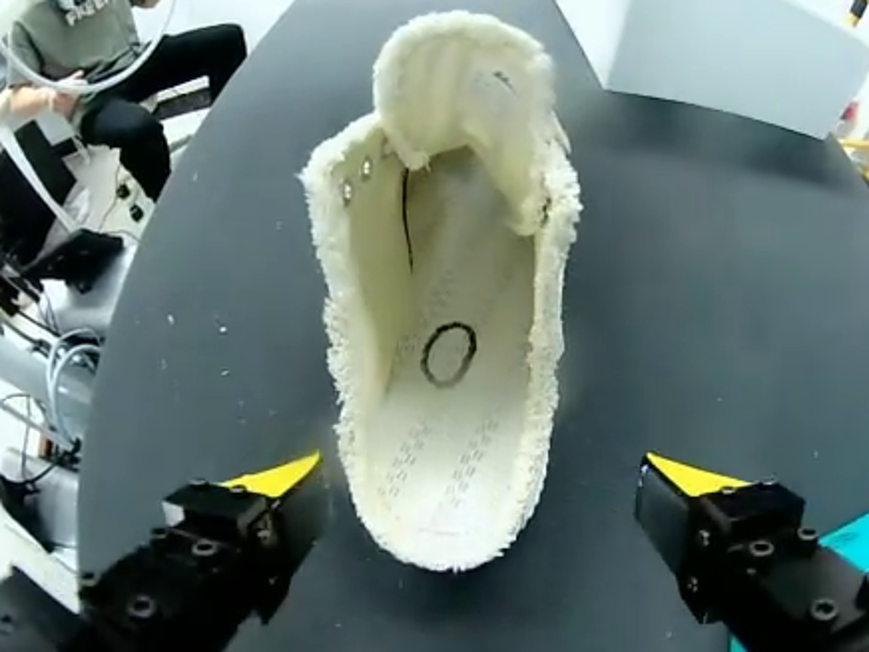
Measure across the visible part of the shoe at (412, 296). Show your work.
Real size ≈ 7.5 cm
Opposite edges: (324, 309), (563, 276)
Size in the image = √((563 - 324)² + (309 - 276)²) = 241 px
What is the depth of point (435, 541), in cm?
12.9
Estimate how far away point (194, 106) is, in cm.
132.2
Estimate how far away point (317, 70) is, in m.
0.312
